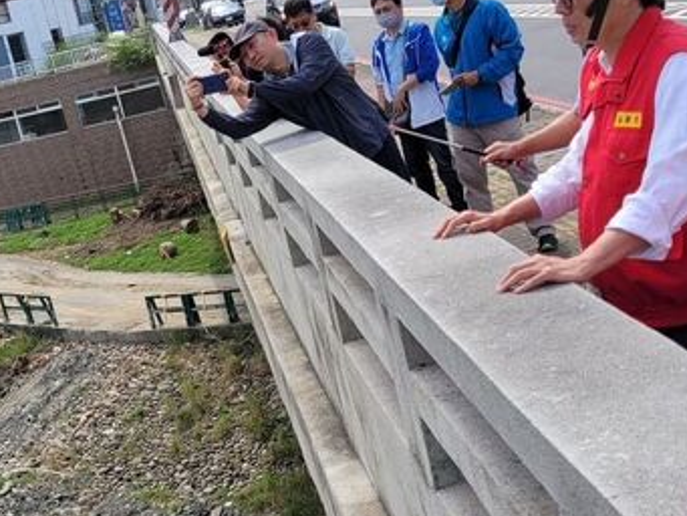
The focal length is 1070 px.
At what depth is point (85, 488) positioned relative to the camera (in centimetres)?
1310

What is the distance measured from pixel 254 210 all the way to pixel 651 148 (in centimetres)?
528

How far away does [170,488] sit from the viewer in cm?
1214

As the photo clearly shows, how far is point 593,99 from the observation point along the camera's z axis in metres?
2.93

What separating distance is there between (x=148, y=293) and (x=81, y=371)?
137 inches

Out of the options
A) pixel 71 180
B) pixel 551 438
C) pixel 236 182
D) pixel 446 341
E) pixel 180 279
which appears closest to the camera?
pixel 551 438

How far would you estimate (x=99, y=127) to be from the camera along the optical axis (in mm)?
34007

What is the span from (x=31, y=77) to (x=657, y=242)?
33919mm

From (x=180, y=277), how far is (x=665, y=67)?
17.8 meters

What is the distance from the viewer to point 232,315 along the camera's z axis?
14.5 metres

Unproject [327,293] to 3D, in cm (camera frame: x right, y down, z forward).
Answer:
(-7, 14, 438)

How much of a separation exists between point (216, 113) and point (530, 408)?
420 centimetres

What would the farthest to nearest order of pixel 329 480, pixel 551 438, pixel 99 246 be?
pixel 99 246, pixel 329 480, pixel 551 438

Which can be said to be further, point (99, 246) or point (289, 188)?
point (99, 246)

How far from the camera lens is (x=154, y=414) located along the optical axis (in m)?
14.1

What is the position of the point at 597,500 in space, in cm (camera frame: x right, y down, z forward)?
(36, 35, 158)

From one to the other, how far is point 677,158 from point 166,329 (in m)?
13.4

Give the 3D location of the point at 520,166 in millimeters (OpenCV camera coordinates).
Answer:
(1091, -571, 6772)

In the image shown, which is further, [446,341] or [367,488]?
[367,488]

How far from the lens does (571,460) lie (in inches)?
65.5

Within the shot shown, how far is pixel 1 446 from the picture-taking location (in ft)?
50.8

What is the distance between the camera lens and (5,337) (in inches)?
763

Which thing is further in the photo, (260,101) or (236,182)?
(236,182)
